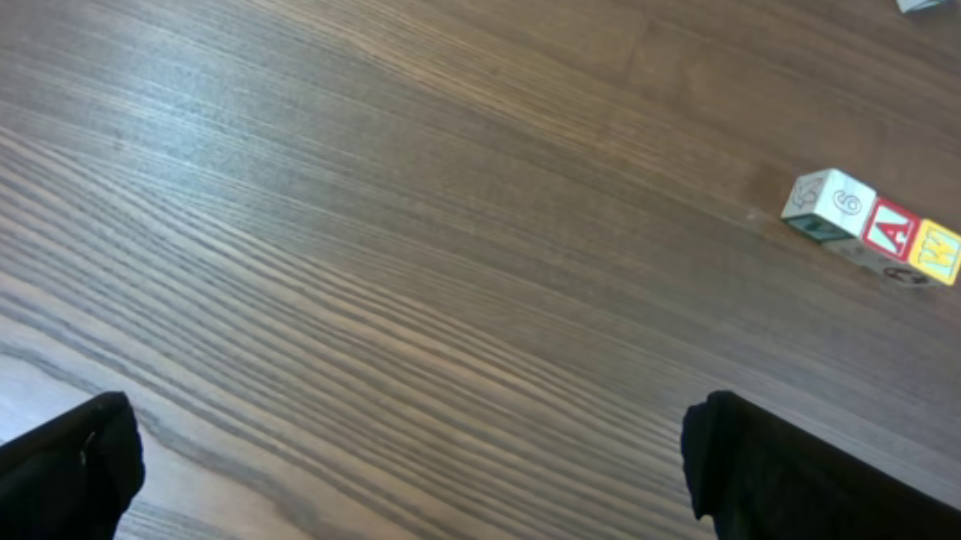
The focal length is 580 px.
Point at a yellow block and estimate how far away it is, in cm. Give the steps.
Pixel: (940, 244)
Edges: (928, 275), (947, 229)
Size in the image = √((947 − 928)² + (275 − 229)²) = 50 px
Real size ≈ 2.9 cm
Depth = focal length × real size ÷ size in the image = 580 × 2.9 ÷ 50 = 33.6 cm
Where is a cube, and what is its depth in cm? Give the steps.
Pixel: (832, 198)
Edges: (813, 237), (845, 174)
Size in the image = √((845 − 813)² + (237 − 174)²) = 71 px
Real size ≈ 4.0 cm
Depth = focal length × real size ÷ size in the image = 580 × 4.0 ÷ 71 = 32.7 cm
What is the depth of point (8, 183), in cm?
32.0
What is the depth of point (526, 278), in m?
0.337
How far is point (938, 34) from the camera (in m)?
0.381
